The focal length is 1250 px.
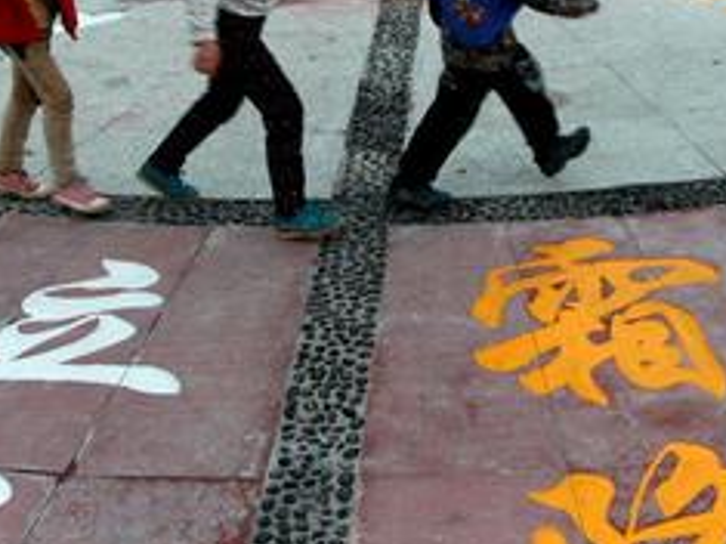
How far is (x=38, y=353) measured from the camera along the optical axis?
14.0 ft

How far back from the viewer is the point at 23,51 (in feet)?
16.1

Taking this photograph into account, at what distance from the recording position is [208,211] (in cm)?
518

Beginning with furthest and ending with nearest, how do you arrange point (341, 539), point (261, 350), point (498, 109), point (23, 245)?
point (498, 109)
point (23, 245)
point (261, 350)
point (341, 539)

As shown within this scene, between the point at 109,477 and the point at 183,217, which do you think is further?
the point at 183,217

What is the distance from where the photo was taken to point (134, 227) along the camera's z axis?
16.7 feet

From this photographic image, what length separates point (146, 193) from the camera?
536 cm

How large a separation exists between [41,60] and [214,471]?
81.8 inches

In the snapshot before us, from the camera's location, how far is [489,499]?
3.48 m

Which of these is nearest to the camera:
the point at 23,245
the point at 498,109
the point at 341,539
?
the point at 341,539

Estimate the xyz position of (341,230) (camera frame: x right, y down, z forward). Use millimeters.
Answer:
(-83, -171, 4973)

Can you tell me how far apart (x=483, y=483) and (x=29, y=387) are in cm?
153

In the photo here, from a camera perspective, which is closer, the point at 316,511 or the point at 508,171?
the point at 316,511

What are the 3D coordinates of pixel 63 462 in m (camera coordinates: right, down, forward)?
(-0.86, 0.54, 3.74)

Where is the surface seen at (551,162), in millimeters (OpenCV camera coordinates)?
(762, -445, 4988)

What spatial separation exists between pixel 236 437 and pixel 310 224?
4.12 feet

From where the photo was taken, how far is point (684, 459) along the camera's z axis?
3573 millimetres

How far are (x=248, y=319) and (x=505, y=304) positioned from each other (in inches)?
35.2

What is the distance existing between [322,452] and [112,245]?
1.65 m

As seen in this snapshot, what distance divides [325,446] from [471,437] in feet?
1.40

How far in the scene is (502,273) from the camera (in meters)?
4.58

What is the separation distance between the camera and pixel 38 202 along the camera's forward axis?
5346mm

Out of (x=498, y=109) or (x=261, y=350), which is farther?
(x=498, y=109)
